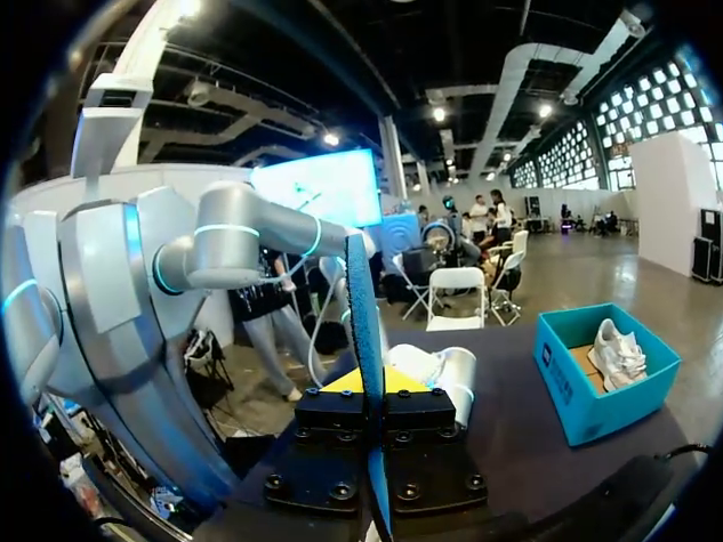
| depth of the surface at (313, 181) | 1.81 meters |
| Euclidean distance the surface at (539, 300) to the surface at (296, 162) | 3.18 meters |
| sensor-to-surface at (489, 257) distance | 2.72 meters |
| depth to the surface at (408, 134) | 6.11 meters |
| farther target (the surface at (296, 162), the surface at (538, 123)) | the surface at (538, 123) |
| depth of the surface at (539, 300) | 2.48 meters |
